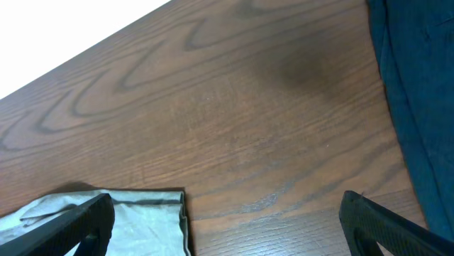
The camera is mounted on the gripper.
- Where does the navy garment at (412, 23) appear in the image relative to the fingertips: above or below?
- Above.
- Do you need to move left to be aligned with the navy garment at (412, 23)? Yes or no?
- No.
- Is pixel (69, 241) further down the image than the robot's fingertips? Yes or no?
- Yes.
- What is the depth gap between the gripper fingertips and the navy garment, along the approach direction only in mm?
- About 185 millimetres.
